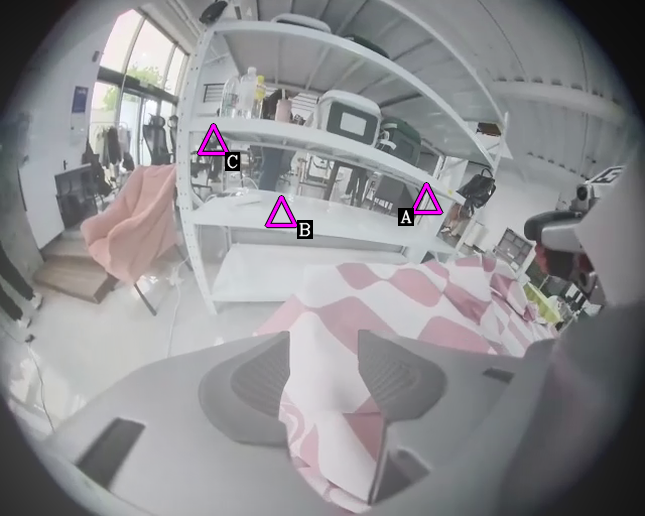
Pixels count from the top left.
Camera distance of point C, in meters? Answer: Approximately 2.20 m
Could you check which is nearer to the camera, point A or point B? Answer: Point B
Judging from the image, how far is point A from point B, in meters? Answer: Approximately 1.62 m
